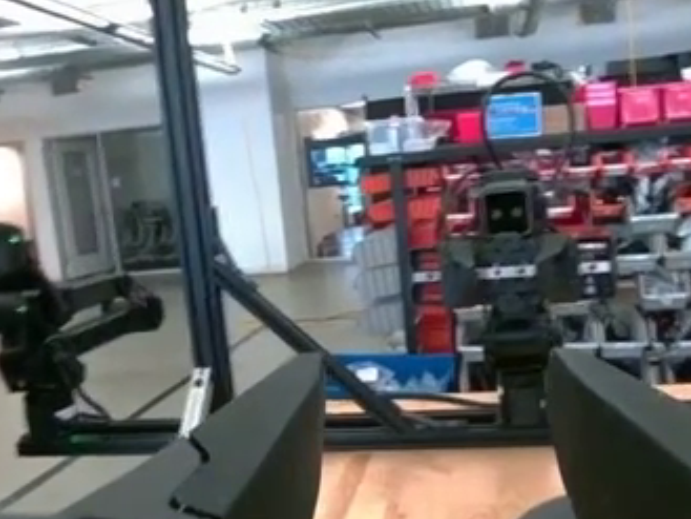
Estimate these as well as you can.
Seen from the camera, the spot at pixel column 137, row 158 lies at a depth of 5.29 m.
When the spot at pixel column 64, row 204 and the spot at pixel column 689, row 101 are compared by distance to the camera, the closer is the spot at pixel column 689, row 101.
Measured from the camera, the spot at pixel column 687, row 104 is 2.27 m away.
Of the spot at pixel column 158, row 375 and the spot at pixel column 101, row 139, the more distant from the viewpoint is the spot at pixel column 101, row 139.
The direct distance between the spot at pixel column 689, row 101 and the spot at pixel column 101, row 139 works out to 4.32 m.
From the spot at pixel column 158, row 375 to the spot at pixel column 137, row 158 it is 1.88 m.
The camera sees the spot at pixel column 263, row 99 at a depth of 5.50 m.
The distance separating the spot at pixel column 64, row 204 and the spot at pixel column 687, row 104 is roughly 4.54 m.
